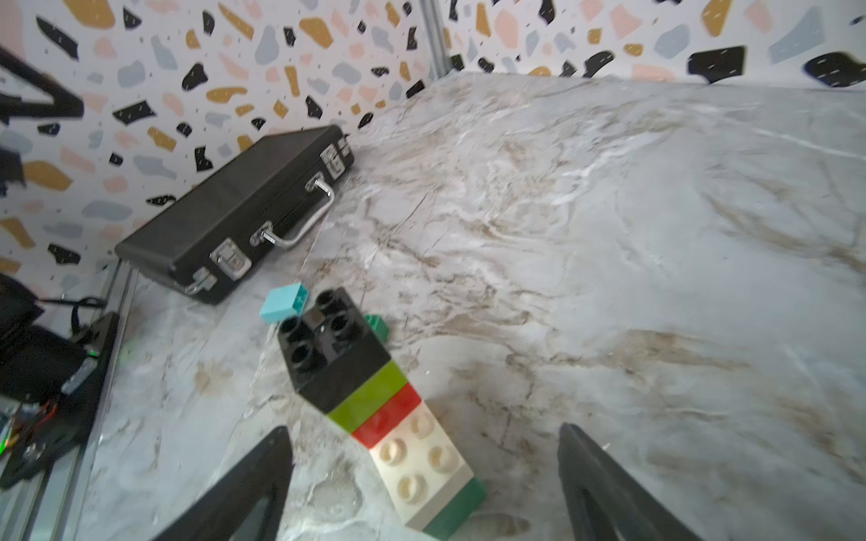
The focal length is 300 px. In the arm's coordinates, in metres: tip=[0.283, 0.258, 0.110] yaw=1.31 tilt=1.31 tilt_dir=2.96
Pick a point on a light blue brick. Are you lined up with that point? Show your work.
Light blue brick: at (287, 299)
Spot straight below the gripper: (461, 489)
Error right in the picture ≈ -0.169 m
Error up in the picture ≈ 0.168 m
Picture right, in the arm's axes = (cos(yaw), sin(yaw)) = (cos(1.31), sin(1.31)) = (0.258, 0.966)
Picture up, in the arm's axes = (-sin(yaw), cos(yaw)) = (-0.966, 0.258)
Move = error right × picture right + error up × picture up = -0.169 × (0.258, 0.966) + 0.168 × (-0.966, 0.258) = (-0.206, -0.120) m
Target = tip + move = (0.283, 0.258) + (-0.206, -0.120) = (0.077, 0.138) m
Length of the move = √((-0.206)² + (-0.120)²) = 0.238 m
Lined up (within 0.02 m)? 0.238 ≥ 0.02, so no
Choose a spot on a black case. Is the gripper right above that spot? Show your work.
Black case: at (196, 249)
Spot straight below the gripper: (461, 489)
Error right in the picture ≈ -0.272 m
Error up in the picture ≈ 0.221 m
Picture right, in the arm's axes = (cos(yaw), sin(yaw)) = (cos(1.31), sin(1.31)) = (0.258, 0.966)
Picture up, in the arm's axes = (-sin(yaw), cos(yaw)) = (-0.966, 0.258)
Move = error right × picture right + error up × picture up = -0.272 × (0.258, 0.966) + 0.221 × (-0.966, 0.258) = (-0.284, -0.206) m
Target = tip + move = (0.283, 0.258) + (-0.284, -0.206) = (-0.001, 0.052) m
Length of the move = √((-0.284)² + (-0.206)²) = 0.351 m
Lined up (within 0.02 m)? 0.351 ≥ 0.02, so no
